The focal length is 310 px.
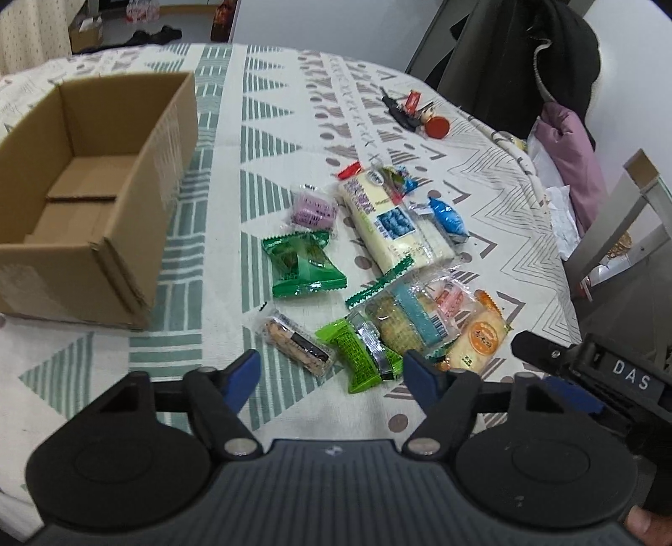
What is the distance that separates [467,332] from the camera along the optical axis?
9.32 inches

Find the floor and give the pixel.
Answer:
(189, 24)

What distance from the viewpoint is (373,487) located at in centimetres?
4.8

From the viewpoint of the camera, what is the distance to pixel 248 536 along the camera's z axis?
3.6 cm

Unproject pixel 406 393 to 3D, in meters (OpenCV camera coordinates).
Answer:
(0.055, 0.083, 0.218)

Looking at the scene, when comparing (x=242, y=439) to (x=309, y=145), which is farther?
(x=309, y=145)

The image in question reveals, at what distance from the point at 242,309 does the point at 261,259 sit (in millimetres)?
45

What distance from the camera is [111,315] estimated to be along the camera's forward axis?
0.146 meters

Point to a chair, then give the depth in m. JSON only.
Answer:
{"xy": [524, 55], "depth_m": 0.465}

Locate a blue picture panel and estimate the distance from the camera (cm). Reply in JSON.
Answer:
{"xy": [387, 222], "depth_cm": 25.8}

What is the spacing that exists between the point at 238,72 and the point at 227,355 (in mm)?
429

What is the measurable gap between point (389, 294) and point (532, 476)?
0.615 ft

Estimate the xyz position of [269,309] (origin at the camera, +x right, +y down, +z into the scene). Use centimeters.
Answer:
(-4.5, 2.0, 21.9)

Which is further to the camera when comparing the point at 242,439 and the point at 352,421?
the point at 352,421

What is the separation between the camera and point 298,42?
113.9 cm

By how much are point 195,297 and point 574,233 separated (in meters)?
0.624

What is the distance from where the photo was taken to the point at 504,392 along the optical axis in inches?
3.22

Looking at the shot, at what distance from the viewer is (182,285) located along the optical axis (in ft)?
0.679

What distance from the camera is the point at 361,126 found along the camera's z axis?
38.8 centimetres

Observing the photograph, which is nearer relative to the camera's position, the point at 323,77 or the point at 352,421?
the point at 352,421
